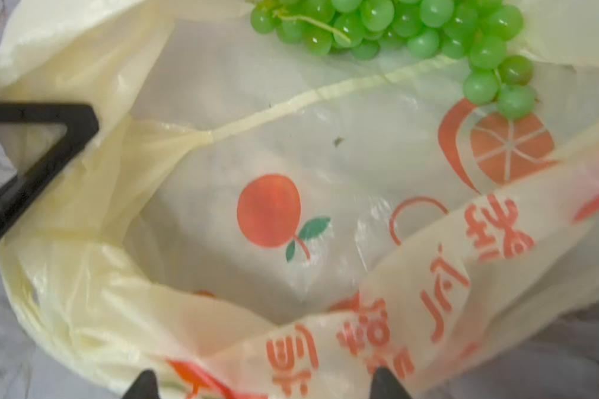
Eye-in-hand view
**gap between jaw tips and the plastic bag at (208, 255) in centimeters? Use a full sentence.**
From the fingertips, the distance to the plastic bag comes to 15.9 centimeters.

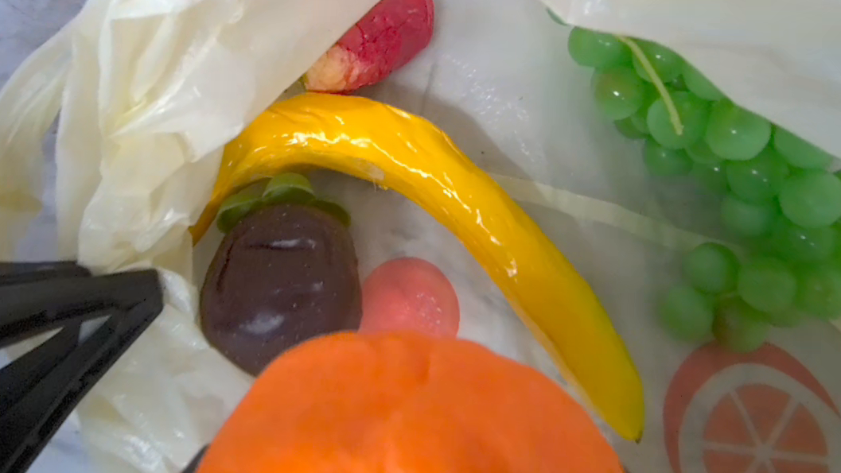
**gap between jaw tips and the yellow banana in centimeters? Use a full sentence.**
From the fingertips, the distance to the yellow banana comes to 12.9 centimeters.

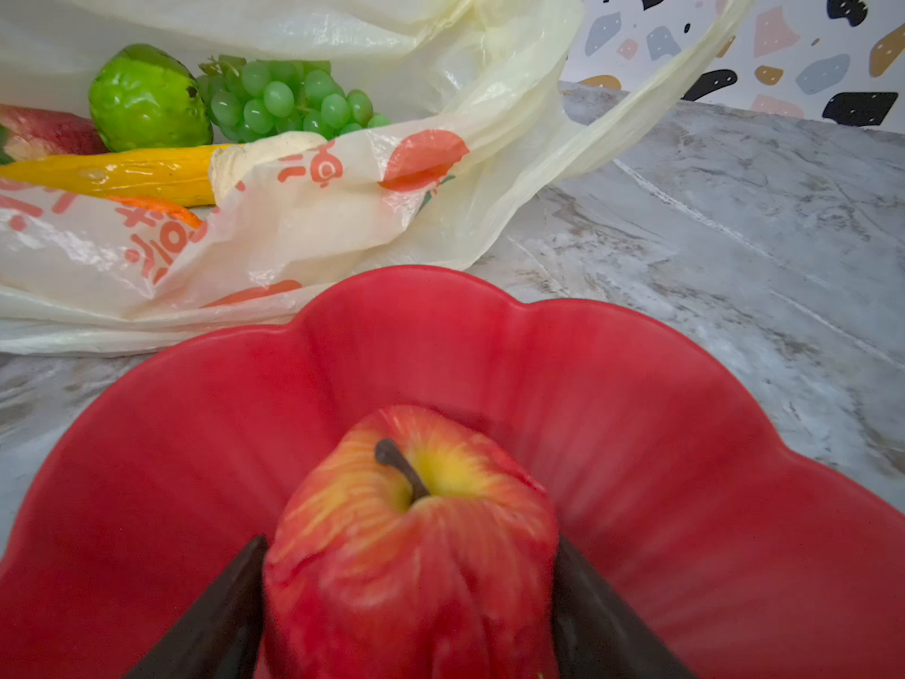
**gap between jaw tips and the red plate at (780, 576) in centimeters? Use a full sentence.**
From the fingertips, the distance to the red plate comes to 11.1 centimeters.

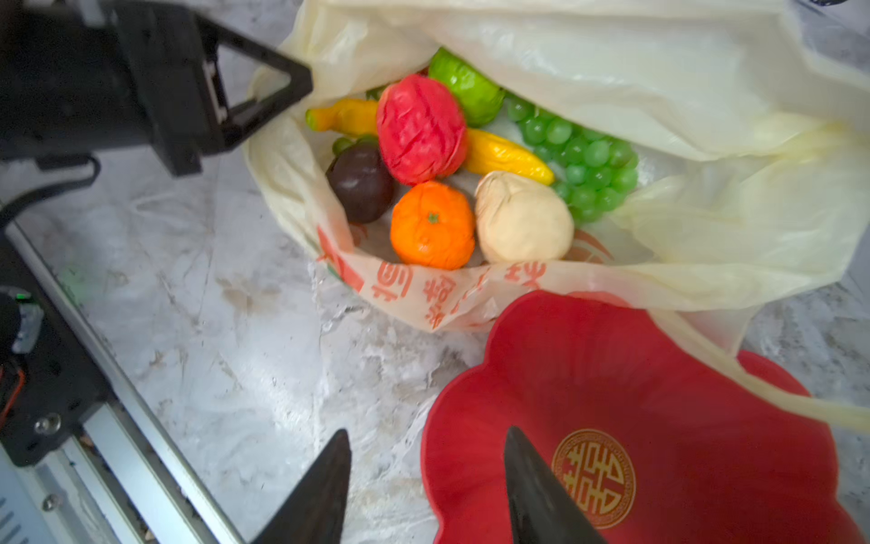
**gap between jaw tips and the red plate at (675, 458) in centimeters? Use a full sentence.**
From the fingertips, the distance to the red plate comes to 23.2 centimeters.

